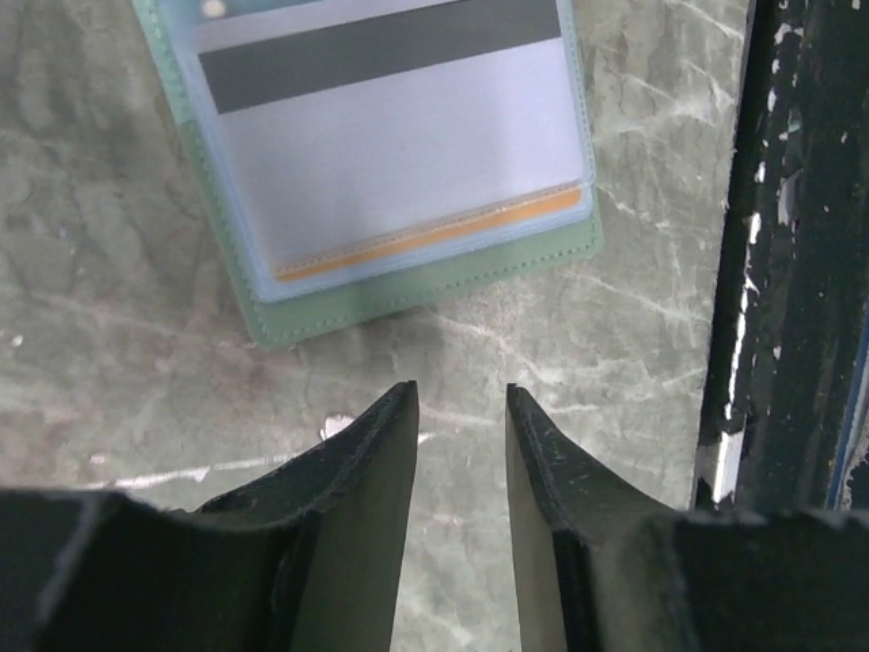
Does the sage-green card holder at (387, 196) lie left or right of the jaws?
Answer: left
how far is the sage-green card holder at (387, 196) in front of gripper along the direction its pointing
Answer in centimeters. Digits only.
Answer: 4.0
